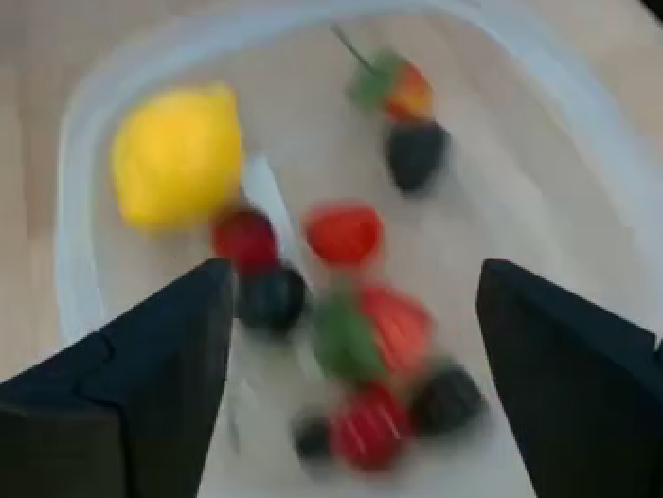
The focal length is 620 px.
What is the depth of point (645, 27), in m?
0.268
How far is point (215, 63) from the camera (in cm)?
27.6
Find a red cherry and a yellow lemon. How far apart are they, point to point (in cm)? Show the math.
Red cherry: pixel (343, 230), depth ~ 19.9 cm
Yellow lemon: pixel (179, 148), depth ~ 19.7 cm
Offset across the image ~ 5.9 cm
Depth offset = 19.9 - 19.7 = 0.2 cm
Total distance = sqrt(offset across the image**2 + depth offset**2) = sqrt(5.9**2 + 0.2**2) = 5.9 cm
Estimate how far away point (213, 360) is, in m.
0.089
